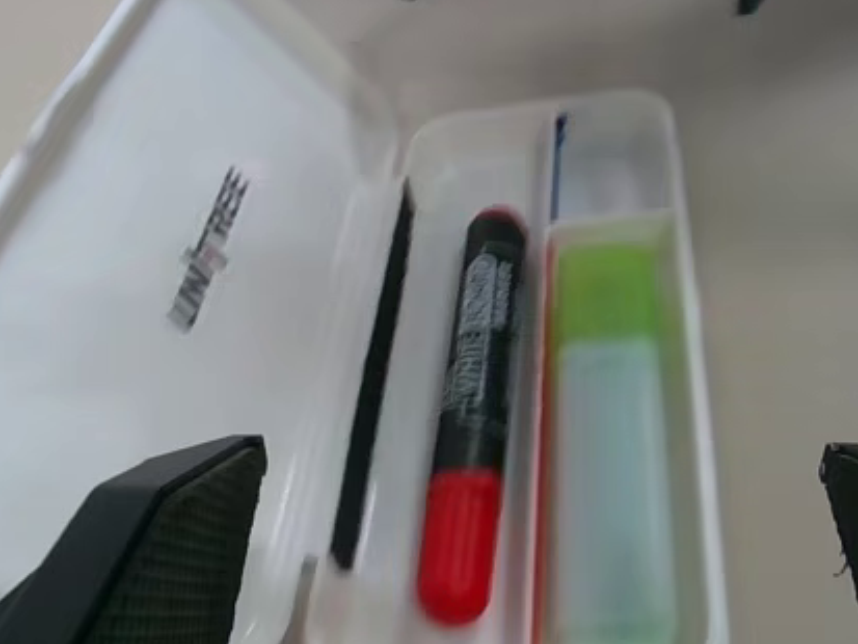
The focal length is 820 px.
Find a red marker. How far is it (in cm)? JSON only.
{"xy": [458, 553], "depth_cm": 18.6}
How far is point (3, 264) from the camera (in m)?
0.150
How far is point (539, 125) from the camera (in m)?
0.276
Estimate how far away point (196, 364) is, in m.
0.175
